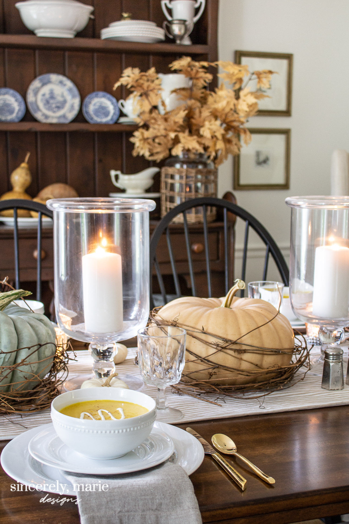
(1) Please determine how far apart the dried leaf branch arrangement located at (195,111) and the point at (281,82) are.
Solution: 0.99 m
(2) Please determine how far apart the tan pumpkin located at (231,328) and the white soup bowl located at (103,430) are.
Solution: 0.43 m
(3) Please determine how far apart the glass hurricane candle holder located at (101,273) and the crystal goblet located at (162,363) are.
Solution: 0.20 m
(4) Please determine how far apart the point at (128,410) and the point at (166,89) are.
Solution: 2.21 m
(5) Of the tan pumpkin located at (231,328) and the white soup bowl located at (103,430), which is a longer way from the camera?
Solution: the tan pumpkin
(6) How far is the crystal goblet located at (162,363) from me, looking through this camera?
Solution: 1.33 m
